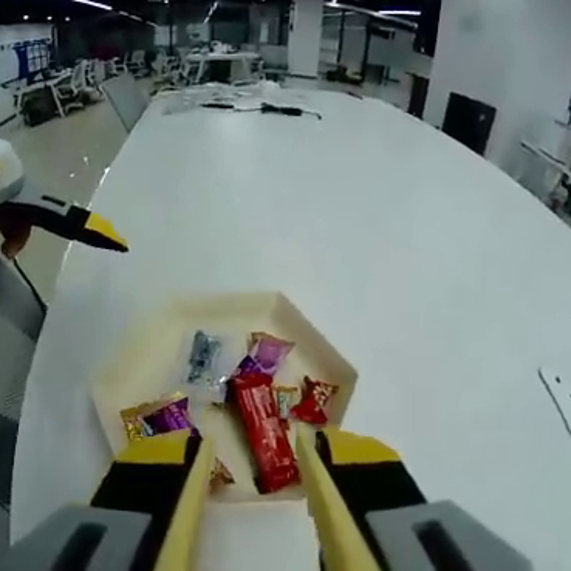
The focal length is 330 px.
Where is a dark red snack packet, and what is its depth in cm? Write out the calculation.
Pixel: (317, 392)
Edge pixels: (306, 422), (320, 380)
Span in pixels = √((320 − 306)² + (422 − 380)²) = 44 px
Physical span ≈ 3.6 cm
Depth = focal length × physical span / span in pixels = 330 × 3.6 / 44 = 27.0 cm
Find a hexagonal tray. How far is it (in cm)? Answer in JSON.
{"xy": [146, 369], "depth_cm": 27.9}
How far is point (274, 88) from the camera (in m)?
1.26
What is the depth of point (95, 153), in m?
2.88
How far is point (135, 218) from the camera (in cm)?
47.1
